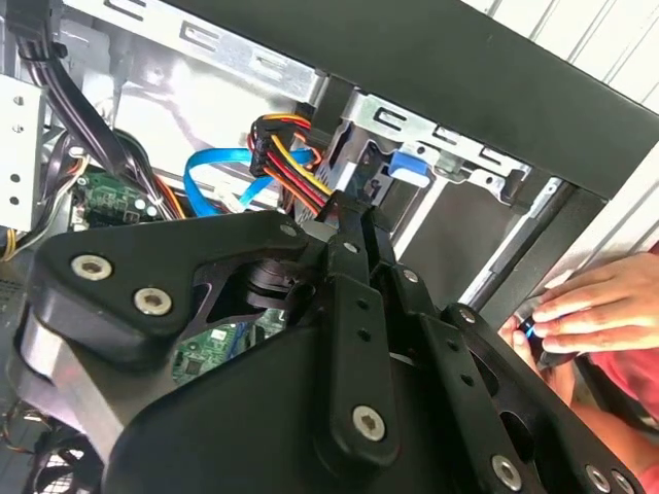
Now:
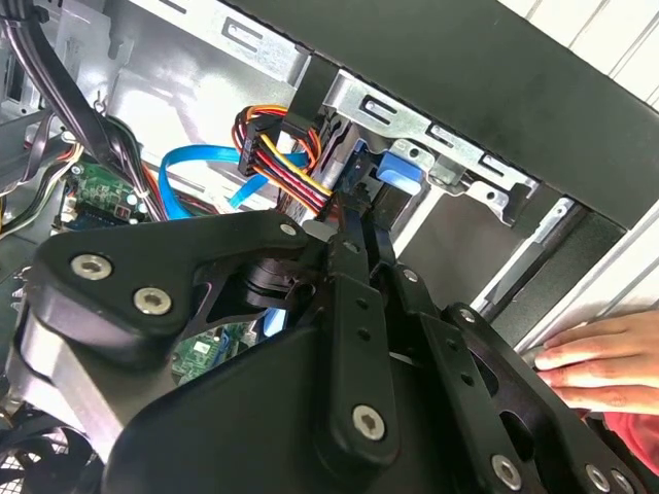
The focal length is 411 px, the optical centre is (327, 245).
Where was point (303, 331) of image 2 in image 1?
on the gripper
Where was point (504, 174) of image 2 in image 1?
[501, 163]
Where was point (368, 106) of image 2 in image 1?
[381, 116]
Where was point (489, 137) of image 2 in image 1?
[488, 134]
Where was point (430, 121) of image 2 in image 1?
[436, 125]
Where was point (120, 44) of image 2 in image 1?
[120, 60]
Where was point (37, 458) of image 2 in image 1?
[79, 453]
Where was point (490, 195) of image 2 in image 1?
[489, 179]
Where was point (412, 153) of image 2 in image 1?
[419, 151]
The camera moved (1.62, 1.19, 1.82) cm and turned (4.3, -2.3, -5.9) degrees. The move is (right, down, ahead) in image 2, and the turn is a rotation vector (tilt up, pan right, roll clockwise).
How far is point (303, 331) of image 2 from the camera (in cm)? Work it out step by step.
Same point in image 1: it moves with the camera, so can't triangulate
Depth ≈ 8.5 cm
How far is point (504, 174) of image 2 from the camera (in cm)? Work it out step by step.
Same point in image 1: (501, 163)
Lens distortion: small
Corrected for the turn = (501, 163) rotated by (-4.3, 2.3, 5.9) degrees = (525, 213)
Disparity in y = 213 − 174 = 39 px
Pixels from centre = 213 − 245 = -32 px
Depth = (focal length × move down − pixels from centre × move ahead) ÷ disparity = (411 × 1.19 − (-32) × 1.82) ÷ 39 = (489.09 − (-58.24)) ÷ 39 = 547.33 ÷ 39 = 14.0 cm
